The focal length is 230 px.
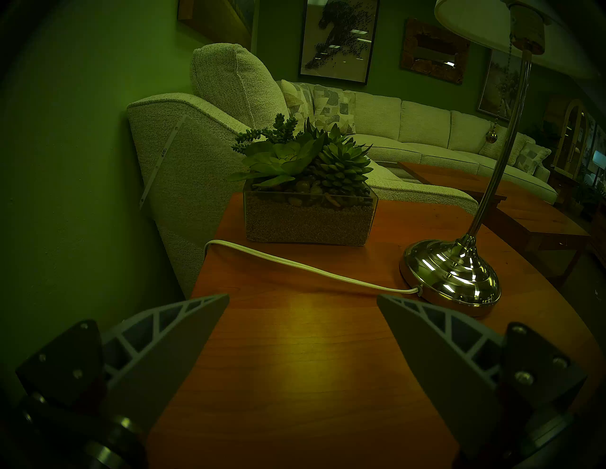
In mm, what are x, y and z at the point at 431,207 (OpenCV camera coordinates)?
(328, -66, 563)

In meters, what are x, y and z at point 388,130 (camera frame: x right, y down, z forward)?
(0.908, -1.075, 2.320)

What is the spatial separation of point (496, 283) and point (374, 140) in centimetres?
214.1

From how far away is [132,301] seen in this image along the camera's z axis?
53.8 centimetres

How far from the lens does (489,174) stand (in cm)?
203.5

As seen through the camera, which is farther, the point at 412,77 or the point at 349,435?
the point at 412,77

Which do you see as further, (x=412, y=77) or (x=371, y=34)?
(x=412, y=77)

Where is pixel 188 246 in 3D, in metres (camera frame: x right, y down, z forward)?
(-0.318, 0.037, 0.624)

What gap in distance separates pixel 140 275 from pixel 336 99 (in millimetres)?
2097

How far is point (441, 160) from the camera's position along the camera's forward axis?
78.92 inches

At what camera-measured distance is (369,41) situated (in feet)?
7.25

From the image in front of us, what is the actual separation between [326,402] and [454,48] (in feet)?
11.71

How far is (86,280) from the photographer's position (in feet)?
1.23

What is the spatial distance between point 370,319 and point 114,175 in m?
0.57

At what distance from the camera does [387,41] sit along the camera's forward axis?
2198 millimetres

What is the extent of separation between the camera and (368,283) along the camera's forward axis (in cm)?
28.6

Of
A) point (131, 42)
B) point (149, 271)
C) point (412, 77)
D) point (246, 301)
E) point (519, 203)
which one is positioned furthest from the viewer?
point (412, 77)

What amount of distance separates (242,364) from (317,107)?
224.2cm

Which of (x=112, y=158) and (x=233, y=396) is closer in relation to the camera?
(x=233, y=396)

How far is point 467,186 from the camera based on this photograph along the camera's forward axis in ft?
2.58

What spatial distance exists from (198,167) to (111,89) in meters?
0.25

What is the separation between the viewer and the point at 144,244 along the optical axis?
1.934 ft

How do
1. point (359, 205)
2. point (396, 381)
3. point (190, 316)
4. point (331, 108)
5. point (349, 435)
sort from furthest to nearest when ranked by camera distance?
point (331, 108) → point (359, 205) → point (396, 381) → point (349, 435) → point (190, 316)
